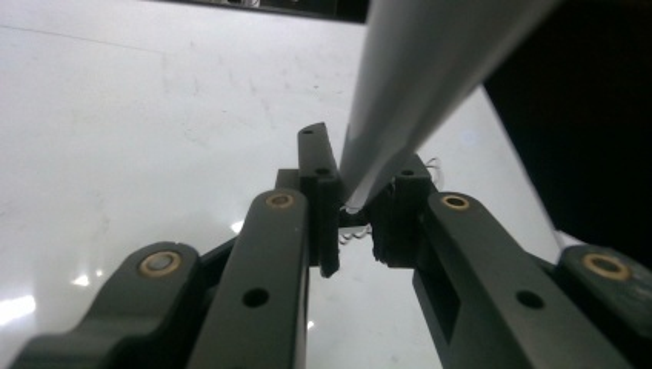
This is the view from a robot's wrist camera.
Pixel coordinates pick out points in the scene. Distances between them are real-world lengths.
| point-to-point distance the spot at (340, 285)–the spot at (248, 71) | 11.2 centimeters |
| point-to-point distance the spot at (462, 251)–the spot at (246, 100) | 12.5 centimeters |
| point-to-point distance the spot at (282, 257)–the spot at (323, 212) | 2.6 centimeters |
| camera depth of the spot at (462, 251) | 6.4 centimeters |
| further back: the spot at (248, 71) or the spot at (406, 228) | The spot at (248, 71) |
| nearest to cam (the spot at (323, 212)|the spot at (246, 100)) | The spot at (323, 212) |
